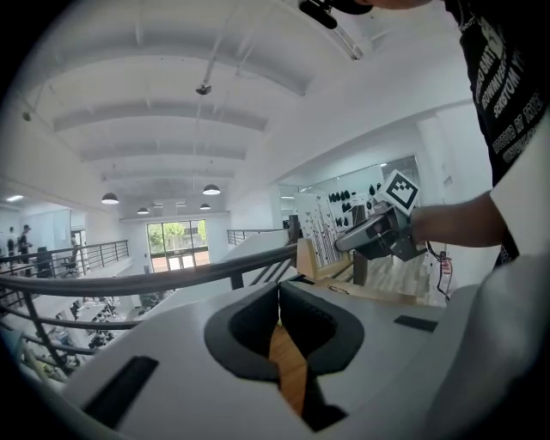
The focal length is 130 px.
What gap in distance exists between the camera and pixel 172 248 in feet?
17.018

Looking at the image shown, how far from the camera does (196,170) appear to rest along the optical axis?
450.1cm

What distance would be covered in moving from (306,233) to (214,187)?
394.2 cm

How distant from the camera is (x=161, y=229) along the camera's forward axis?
5.002m

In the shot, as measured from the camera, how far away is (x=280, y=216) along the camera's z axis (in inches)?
152.18

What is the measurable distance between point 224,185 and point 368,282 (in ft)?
21.084

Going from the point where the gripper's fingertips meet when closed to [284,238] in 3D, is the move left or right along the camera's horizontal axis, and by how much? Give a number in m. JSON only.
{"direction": "right", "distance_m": 0.148}

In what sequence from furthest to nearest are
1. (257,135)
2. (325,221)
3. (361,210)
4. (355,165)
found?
(257,135) → (355,165) → (361,210) → (325,221)

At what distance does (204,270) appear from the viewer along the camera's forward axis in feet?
1.734

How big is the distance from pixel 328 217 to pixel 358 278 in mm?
1757

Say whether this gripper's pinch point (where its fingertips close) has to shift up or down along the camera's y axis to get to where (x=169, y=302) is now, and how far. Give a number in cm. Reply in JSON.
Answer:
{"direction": "down", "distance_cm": 122.1}

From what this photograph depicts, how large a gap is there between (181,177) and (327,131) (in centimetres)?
519.8

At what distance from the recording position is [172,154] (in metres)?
3.012

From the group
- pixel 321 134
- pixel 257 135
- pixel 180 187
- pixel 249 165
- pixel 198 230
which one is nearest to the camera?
pixel 321 134

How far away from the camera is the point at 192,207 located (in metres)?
5.399

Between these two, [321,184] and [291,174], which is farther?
[321,184]

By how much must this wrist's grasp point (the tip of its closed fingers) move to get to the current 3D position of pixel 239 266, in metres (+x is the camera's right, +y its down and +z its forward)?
(-0.196, 0.187, 0.508)

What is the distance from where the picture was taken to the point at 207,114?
7.424 feet

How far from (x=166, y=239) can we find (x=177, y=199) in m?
1.992

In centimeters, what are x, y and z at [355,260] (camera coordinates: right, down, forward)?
(98.2, 52.1, 143.8)

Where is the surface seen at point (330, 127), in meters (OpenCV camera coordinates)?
(0.842, -1.440, 1.705)

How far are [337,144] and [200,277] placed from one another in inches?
86.81

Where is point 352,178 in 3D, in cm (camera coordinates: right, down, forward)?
(215.8, -116.3, 329.3)

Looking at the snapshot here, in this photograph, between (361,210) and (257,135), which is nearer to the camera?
(361,210)

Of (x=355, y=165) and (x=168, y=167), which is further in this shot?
(x=168, y=167)

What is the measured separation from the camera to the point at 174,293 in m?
1.505

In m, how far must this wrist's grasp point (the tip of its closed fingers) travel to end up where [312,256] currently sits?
0.126
